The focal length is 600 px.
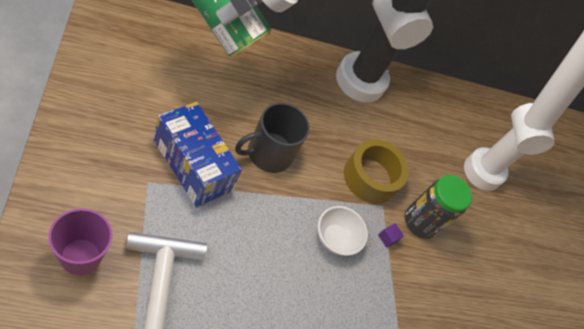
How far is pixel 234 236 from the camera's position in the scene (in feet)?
3.045

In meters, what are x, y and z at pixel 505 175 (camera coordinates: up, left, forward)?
(-0.020, -0.402, 1.113)

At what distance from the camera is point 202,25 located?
111.9 centimetres

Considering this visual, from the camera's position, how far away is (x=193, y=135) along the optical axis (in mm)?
911

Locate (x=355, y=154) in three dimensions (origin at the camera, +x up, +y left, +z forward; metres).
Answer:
(0.017, -0.107, 1.015)

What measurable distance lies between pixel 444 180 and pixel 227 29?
40.9 cm

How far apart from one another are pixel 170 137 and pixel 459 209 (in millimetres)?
458

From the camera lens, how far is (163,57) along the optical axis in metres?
1.056

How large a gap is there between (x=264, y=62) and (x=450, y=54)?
415 mm

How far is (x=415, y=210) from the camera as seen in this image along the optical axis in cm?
99.6

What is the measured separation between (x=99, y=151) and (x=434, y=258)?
0.573 m

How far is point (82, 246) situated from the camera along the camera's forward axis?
0.850m

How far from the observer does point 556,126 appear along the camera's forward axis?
4.186ft

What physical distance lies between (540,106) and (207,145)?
0.528 meters

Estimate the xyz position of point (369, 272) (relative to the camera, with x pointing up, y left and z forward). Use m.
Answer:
(-0.175, -0.125, 0.966)

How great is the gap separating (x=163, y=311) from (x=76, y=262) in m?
0.133

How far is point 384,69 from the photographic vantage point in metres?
1.097

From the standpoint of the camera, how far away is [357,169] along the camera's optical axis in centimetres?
100.1
